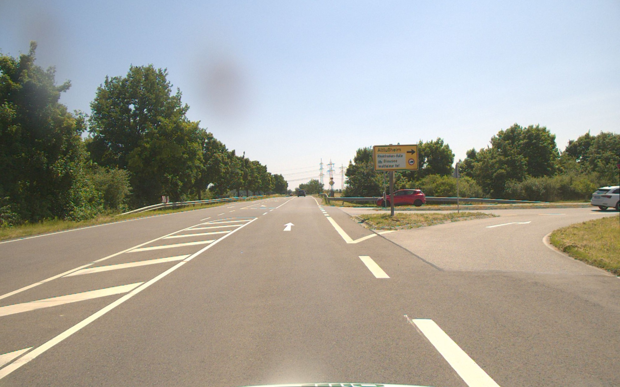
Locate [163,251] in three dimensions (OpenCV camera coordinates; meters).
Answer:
(-3.79, 1.46, 13.03)

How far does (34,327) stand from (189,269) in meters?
4.44

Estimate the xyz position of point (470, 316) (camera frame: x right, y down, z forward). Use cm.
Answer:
(191, 148, 644)

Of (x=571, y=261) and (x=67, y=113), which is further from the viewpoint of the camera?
(x=67, y=113)

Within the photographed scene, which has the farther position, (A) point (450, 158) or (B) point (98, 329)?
(A) point (450, 158)

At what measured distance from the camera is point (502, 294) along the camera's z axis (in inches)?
312

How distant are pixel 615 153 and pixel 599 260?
7384 cm

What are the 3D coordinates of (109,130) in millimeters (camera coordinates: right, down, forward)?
(-17558, -4911, 44555)

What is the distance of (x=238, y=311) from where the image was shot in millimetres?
6816

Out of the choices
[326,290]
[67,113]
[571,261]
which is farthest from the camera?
[67,113]

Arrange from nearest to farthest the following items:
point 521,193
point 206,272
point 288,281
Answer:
point 288,281, point 206,272, point 521,193

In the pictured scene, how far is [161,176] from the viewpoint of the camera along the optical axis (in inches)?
1829

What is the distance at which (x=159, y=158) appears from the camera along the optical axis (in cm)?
4419

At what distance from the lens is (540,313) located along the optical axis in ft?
21.8

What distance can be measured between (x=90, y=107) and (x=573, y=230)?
38440 millimetres

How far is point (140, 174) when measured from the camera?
4541cm

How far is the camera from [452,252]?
12979mm

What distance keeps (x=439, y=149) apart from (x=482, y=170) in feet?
29.1

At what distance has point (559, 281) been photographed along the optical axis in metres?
8.87

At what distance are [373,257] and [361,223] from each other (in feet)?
40.2

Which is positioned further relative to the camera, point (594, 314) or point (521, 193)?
point (521, 193)

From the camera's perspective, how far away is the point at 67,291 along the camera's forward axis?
7.92 metres

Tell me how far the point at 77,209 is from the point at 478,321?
92.1ft
